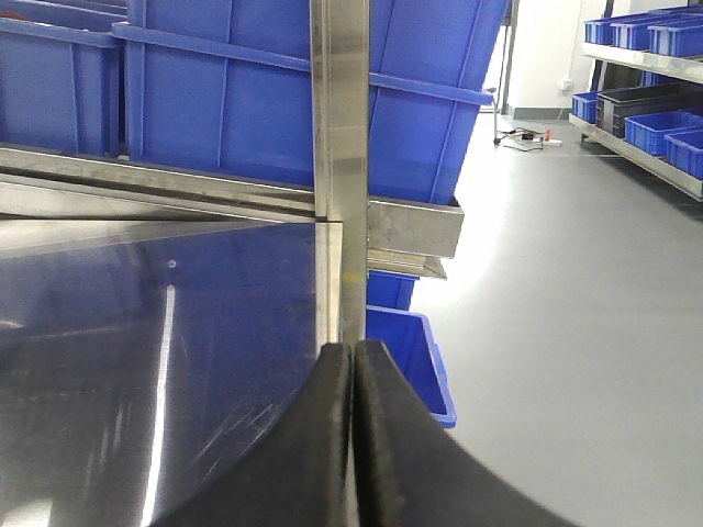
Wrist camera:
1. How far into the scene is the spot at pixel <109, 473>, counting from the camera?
301 millimetres
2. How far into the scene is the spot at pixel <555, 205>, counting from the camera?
3108 millimetres
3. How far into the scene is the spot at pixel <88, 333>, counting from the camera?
429 millimetres
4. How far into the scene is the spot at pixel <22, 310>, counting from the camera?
460 millimetres
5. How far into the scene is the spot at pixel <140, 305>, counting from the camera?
471 millimetres
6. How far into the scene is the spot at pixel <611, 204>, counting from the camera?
3123 millimetres
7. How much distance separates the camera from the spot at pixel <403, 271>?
783 millimetres
